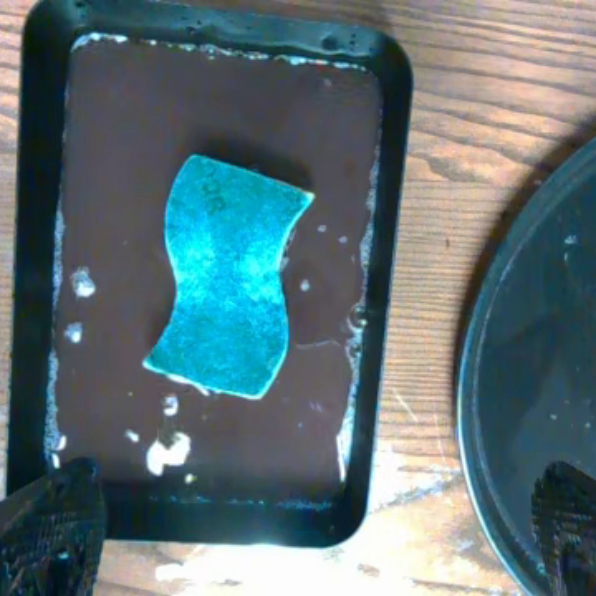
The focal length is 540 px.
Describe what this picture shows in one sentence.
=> A wavy-edged sponge sits in a wet, dark tray with soapy bubbles on a wooden surface, with part of another dark object at the right and dark gripper fingers at the bottom corners.
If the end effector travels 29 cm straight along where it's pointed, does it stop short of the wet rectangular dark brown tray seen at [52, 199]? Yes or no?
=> No
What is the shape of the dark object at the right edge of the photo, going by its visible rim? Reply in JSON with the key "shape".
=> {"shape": "round"}
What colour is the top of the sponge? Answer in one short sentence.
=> The top of the sponge is teal.
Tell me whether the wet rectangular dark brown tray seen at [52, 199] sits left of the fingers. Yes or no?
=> Yes
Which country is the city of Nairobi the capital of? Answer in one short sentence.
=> Nairobi is the capital of Kenya.
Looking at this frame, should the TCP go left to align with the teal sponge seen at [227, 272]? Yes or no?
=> Yes
